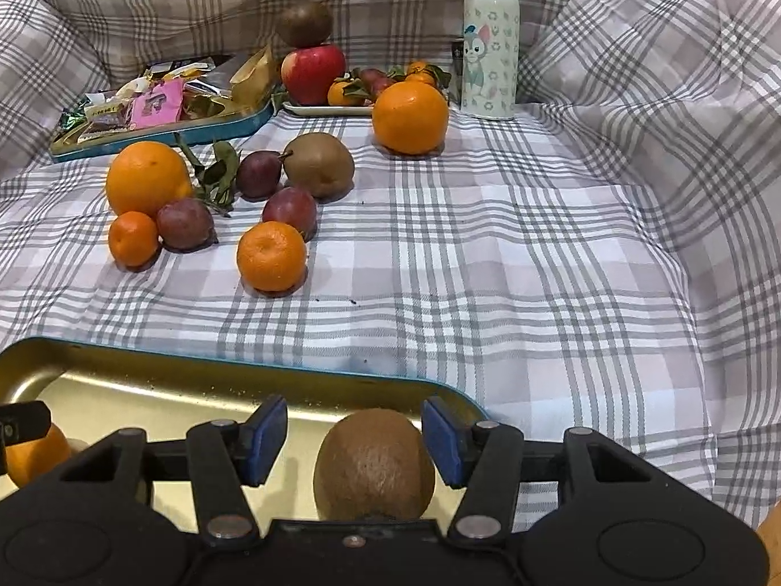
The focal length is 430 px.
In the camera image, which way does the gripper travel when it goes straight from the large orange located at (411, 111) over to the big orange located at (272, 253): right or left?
left

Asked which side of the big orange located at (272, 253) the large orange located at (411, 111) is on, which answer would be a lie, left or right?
left

